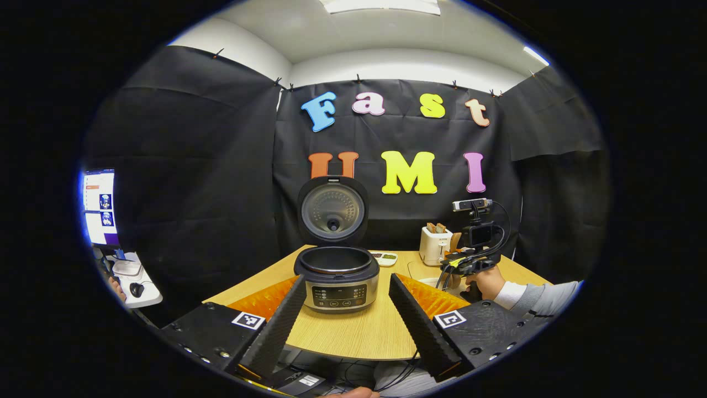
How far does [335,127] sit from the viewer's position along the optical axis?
43.58 inches

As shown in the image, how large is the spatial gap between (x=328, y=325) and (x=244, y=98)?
1.370 meters

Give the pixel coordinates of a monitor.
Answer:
(100, 207)

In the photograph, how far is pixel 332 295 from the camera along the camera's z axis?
0.337m

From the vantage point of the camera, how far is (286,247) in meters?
1.103

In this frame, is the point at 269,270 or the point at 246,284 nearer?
the point at 246,284

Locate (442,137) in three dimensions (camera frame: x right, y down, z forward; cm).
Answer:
(62.1, -49.1, 102.4)

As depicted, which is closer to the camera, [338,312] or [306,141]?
[338,312]

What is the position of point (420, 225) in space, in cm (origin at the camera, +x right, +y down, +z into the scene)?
(41.5, 16.8, 101.3)

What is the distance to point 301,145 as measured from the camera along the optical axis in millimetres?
1122

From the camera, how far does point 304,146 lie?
3.678 feet

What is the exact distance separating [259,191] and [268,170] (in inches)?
7.03

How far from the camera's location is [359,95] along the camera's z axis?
1.091 metres

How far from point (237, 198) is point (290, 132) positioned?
2.082 ft

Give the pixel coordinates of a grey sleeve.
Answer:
(529,298)

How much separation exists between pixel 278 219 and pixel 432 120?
1.323 meters

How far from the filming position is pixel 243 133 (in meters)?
0.865

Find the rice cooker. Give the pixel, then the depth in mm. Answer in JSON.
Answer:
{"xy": [336, 276], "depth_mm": 353}

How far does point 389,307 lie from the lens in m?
0.390

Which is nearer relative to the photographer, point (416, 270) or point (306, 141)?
point (416, 270)
